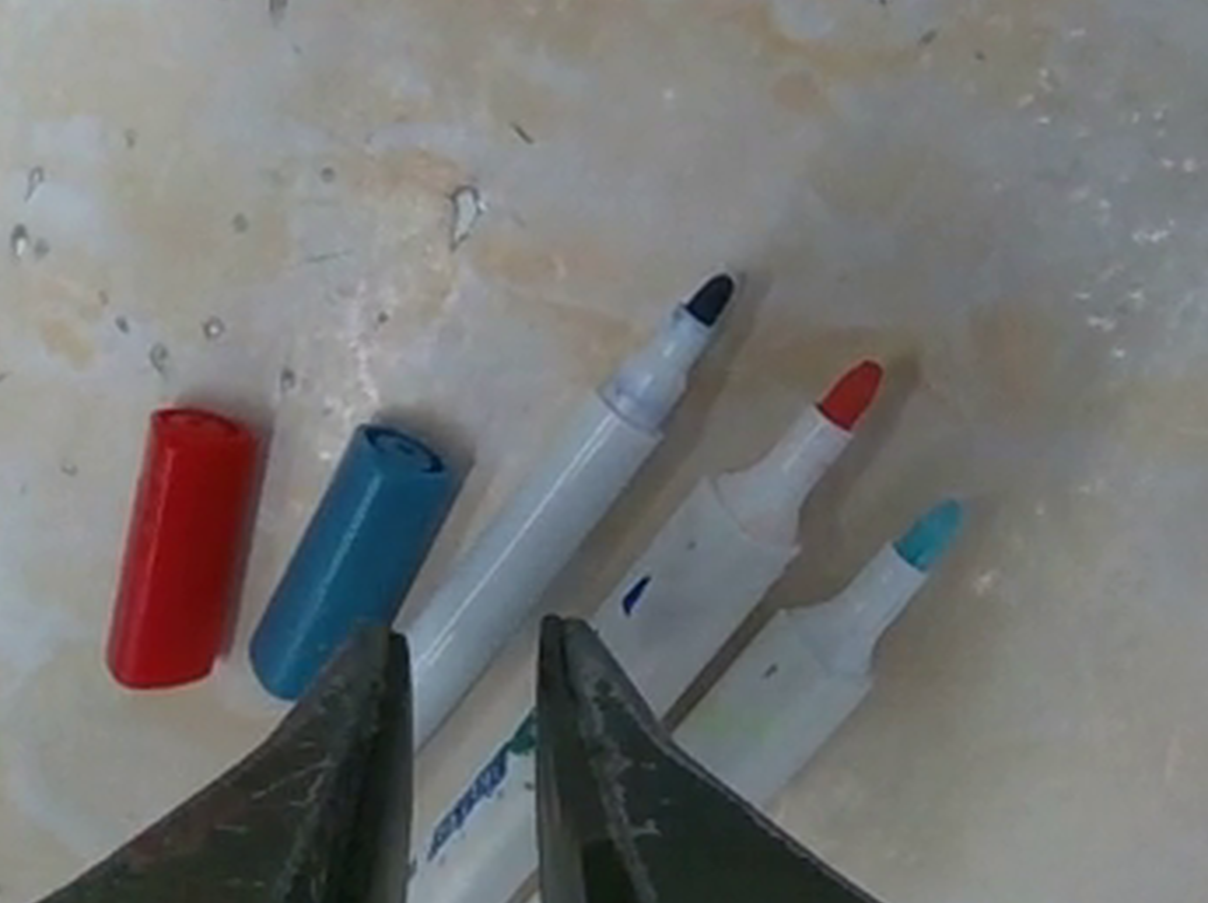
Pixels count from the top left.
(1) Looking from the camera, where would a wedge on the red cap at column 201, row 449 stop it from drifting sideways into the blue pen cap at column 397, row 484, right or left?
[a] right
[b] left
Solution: a
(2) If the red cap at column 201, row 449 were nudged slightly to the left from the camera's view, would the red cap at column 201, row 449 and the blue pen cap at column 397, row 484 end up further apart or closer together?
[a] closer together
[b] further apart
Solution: b
